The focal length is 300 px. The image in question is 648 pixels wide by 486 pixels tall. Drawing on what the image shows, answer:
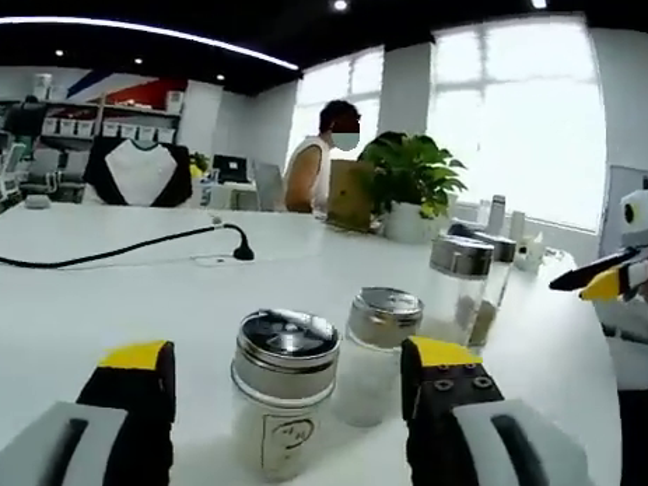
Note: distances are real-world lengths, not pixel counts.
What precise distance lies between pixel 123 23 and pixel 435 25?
3.431 meters

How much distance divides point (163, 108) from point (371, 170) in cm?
455.5

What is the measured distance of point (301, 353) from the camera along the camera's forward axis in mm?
104

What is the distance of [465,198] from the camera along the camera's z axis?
7.588ft

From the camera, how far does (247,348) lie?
4.18 inches

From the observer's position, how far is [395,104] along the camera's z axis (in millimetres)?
2750

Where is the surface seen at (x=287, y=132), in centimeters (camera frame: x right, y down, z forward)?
(-53.2, -166.5, 420.1)

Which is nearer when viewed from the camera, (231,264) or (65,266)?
(65,266)

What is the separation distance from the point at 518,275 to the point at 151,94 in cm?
524.6

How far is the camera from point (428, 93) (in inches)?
96.42

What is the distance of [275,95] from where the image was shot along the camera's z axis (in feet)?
14.587

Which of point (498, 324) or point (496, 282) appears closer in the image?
point (496, 282)

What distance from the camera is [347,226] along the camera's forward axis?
1.046 meters

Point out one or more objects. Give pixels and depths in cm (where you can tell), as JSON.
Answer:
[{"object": "white table", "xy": [2, 329]}, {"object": "person", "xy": [324, 168]}, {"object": "small seasoning bottle", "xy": [279, 402], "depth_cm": 10.3}, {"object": "black cable", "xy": [101, 255]}]

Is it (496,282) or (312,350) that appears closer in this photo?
(312,350)

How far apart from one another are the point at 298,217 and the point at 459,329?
0.996 meters

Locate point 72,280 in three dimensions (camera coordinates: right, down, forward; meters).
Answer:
(-0.295, 0.055, 0.253)

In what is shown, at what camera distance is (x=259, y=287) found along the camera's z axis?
0.390 metres
